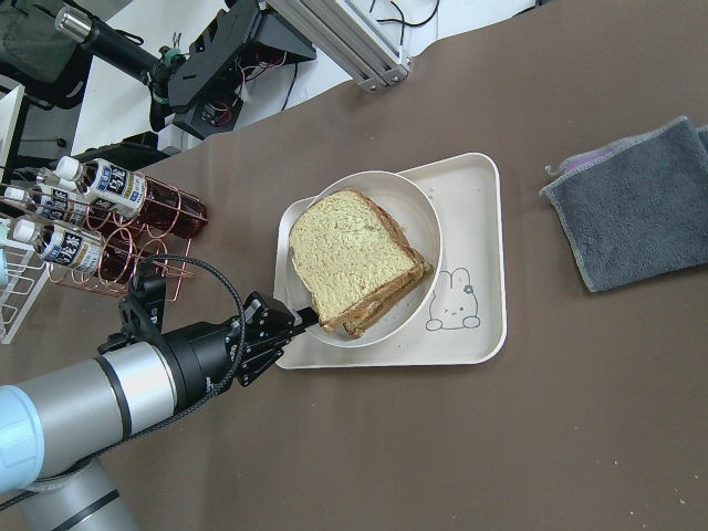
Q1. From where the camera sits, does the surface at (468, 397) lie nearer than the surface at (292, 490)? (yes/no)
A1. yes

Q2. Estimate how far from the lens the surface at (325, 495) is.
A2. 22.0 in

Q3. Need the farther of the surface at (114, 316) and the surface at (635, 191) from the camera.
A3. the surface at (114, 316)

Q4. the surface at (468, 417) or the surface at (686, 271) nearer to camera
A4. the surface at (686, 271)

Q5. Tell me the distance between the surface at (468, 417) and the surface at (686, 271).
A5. 8.8 in

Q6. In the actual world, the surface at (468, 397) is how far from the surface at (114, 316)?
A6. 27.1 in

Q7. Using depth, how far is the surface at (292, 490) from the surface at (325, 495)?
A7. 1.9 in

